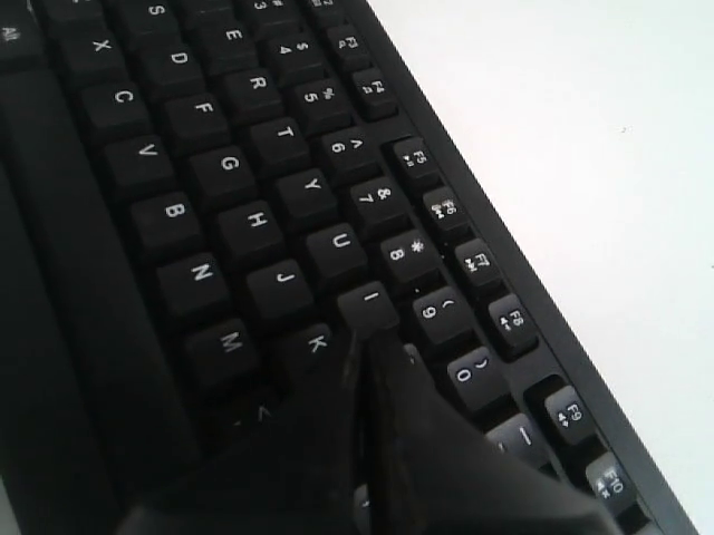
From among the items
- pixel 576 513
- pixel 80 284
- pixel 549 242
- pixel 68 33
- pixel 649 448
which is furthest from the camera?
pixel 549 242

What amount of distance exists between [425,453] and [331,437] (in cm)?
1.3

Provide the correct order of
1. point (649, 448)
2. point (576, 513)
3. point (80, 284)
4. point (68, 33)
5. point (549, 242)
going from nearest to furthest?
point (576, 513)
point (80, 284)
point (68, 33)
point (649, 448)
point (549, 242)

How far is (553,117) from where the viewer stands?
0.768ft

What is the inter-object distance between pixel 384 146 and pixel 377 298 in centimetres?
5.3

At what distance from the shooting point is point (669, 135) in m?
0.252

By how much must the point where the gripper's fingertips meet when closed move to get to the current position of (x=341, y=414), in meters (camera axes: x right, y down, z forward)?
(-0.004, -0.009, -0.039)

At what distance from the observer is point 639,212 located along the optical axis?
8.88 inches

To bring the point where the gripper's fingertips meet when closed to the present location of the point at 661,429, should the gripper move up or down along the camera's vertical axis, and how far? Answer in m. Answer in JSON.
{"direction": "down", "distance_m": 0.028}

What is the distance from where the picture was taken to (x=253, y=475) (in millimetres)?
61

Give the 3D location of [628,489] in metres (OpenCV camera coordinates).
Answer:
(0.071, 0.064, 0.145)

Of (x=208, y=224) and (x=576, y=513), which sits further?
(x=208, y=224)

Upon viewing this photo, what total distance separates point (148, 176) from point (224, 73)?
0.044 m

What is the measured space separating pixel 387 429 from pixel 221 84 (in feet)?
0.402

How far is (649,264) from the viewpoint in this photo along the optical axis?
215 mm

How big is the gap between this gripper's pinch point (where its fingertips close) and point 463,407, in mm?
34

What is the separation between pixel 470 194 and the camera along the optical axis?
173 millimetres

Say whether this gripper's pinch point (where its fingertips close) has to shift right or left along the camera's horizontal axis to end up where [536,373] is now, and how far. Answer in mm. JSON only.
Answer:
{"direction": "right", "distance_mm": 48}

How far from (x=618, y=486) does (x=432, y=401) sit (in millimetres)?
90

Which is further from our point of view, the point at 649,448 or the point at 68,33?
the point at 649,448

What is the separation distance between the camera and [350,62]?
0.181 metres

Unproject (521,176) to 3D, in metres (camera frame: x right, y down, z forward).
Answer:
(0.064, -0.027, 0.215)

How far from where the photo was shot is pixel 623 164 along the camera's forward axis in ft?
0.771

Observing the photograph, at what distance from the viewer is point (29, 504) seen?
4.45 inches

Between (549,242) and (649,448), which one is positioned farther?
(549,242)

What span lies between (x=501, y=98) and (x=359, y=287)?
0.409 feet

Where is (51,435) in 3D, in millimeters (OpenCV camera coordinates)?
(-65, 41, 119)
